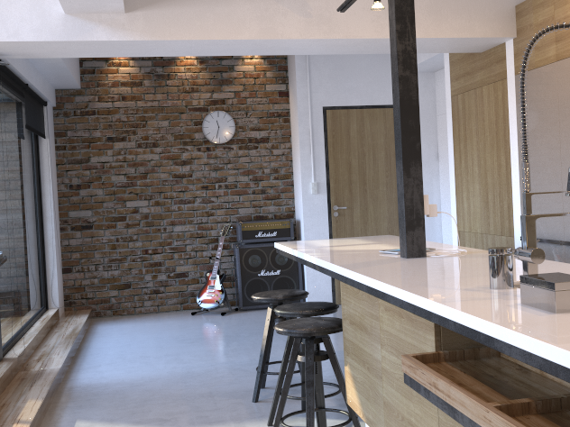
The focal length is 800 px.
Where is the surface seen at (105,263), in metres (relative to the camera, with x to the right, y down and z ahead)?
(-1.89, 0.53, 8.62)

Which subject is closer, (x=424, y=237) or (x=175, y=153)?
(x=424, y=237)

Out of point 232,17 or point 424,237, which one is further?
point 232,17

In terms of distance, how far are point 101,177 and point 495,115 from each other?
4427 millimetres

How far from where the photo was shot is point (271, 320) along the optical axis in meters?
4.87

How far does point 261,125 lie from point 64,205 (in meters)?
2.26

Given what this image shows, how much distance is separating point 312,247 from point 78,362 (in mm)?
2522

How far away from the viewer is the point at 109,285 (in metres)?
8.64

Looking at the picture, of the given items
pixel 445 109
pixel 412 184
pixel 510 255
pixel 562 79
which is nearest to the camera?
pixel 510 255

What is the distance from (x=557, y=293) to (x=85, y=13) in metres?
3.89

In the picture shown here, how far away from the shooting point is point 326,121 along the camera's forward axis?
8510 mm

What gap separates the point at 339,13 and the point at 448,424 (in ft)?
11.8

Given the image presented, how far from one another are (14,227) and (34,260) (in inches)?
41.0

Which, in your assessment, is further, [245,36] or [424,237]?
[245,36]

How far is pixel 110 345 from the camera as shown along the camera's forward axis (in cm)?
698

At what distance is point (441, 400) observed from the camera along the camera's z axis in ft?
6.73

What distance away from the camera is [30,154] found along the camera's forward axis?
25.1 feet

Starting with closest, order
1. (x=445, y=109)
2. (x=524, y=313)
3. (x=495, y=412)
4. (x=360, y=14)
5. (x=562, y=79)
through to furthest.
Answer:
(x=495, y=412), (x=524, y=313), (x=562, y=79), (x=360, y=14), (x=445, y=109)

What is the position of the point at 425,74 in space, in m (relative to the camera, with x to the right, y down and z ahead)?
(1.54, -1.53, 8.68)

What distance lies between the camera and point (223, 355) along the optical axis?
6.26 meters

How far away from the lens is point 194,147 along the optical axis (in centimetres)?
875

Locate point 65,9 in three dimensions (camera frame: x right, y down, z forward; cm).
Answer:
(-133, -124, 493)

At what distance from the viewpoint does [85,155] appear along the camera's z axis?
8569mm
